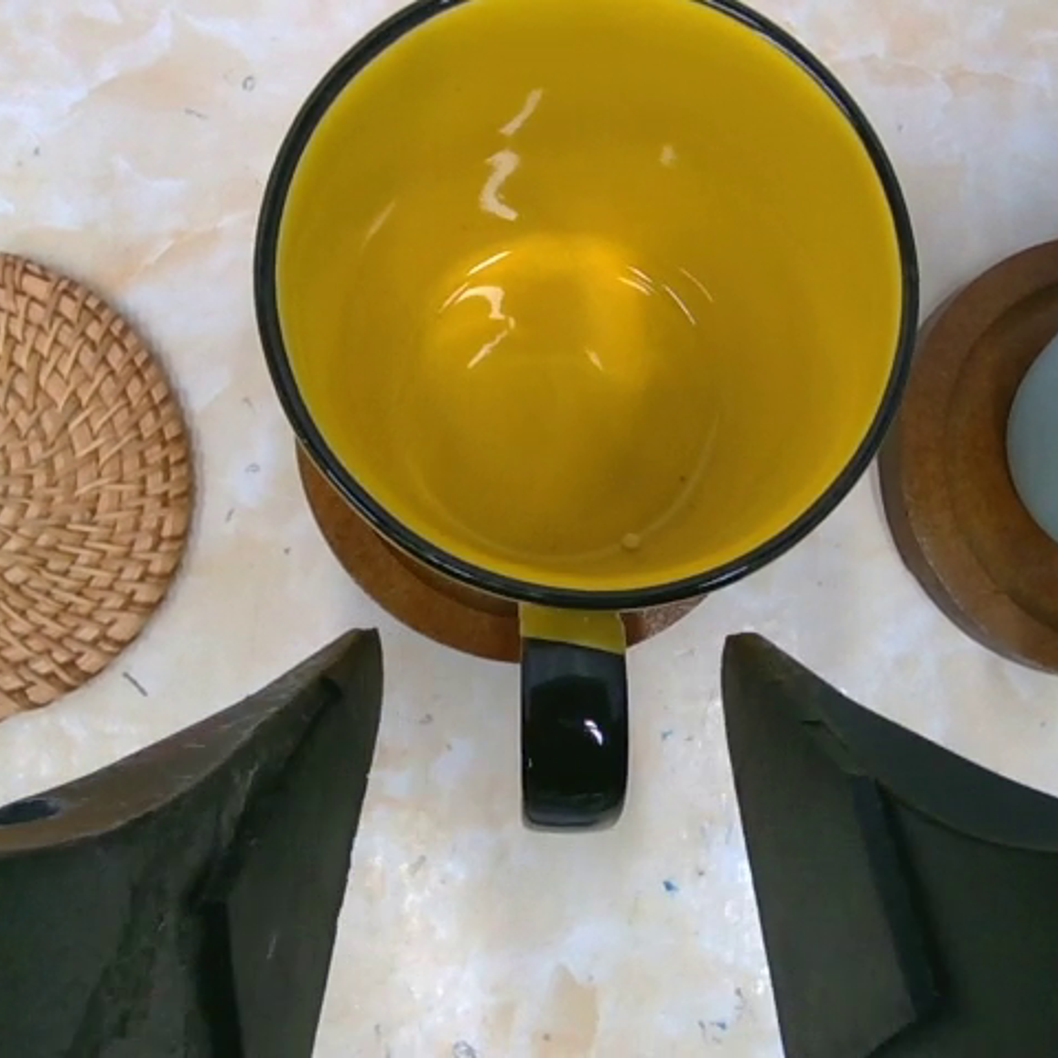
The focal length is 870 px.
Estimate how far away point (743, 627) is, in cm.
20.7
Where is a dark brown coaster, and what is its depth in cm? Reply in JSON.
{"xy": [1008, 585], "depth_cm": 20.3}
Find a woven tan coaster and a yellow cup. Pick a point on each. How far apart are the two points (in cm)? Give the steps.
Woven tan coaster: at (29, 439), depth ≈ 19.2 cm
Yellow cup: at (587, 274), depth ≈ 18.9 cm
Offset across the image ≈ 13.0 cm
Depth offset = 19.2 - 18.9 = 0.3 cm
Distance = sqrt(offset across the image^2 + depth offset^2) = sqrt(13.0^2 + 0.3^2) = 13.0 cm
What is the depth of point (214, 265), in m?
0.203
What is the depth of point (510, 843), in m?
0.199
